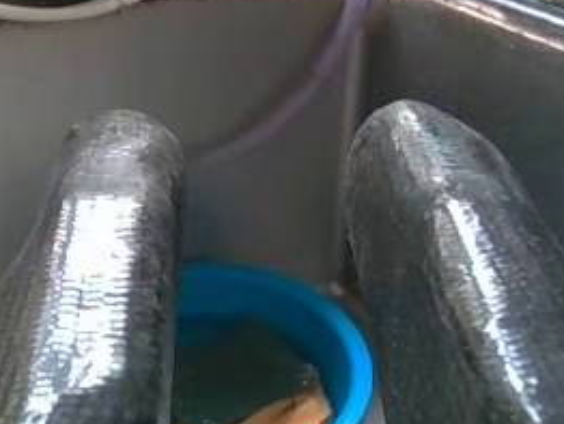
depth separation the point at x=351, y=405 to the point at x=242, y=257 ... 96 mm
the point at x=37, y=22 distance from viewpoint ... 376 mm
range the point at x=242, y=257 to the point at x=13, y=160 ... 158 mm
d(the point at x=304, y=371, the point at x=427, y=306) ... 405 mm
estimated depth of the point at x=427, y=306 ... 73 mm
